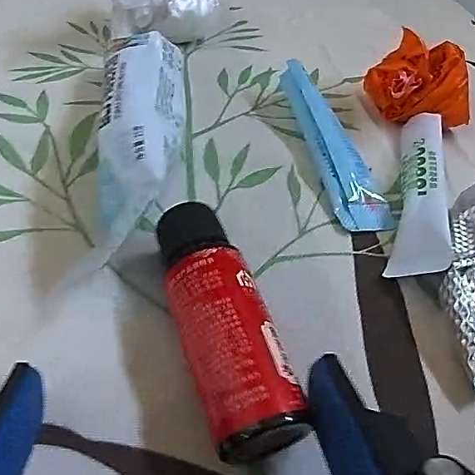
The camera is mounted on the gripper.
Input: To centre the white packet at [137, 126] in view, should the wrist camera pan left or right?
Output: Left.
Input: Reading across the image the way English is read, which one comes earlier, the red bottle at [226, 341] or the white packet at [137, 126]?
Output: The white packet.
